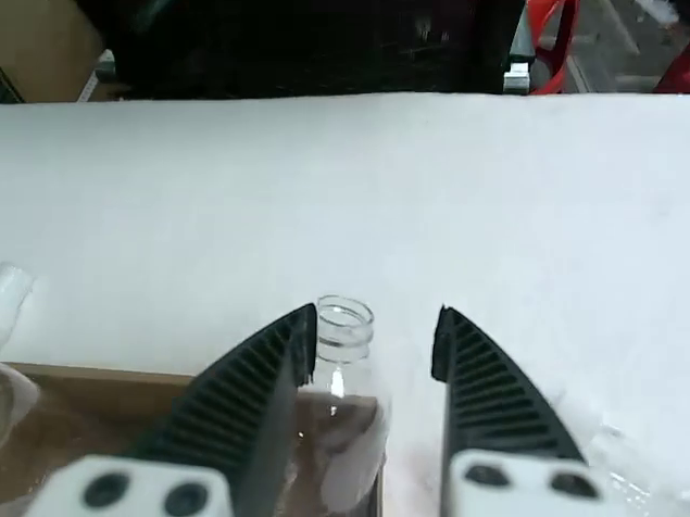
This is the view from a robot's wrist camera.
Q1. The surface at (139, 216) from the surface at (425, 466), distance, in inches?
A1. 9.1 inches

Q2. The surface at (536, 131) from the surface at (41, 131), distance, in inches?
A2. 14.7 inches

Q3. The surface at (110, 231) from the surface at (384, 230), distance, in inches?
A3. 6.8 inches

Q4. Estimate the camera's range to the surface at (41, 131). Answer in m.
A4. 0.385 metres

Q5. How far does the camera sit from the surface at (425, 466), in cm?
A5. 21.1 centimetres

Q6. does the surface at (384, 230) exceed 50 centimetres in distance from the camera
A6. no

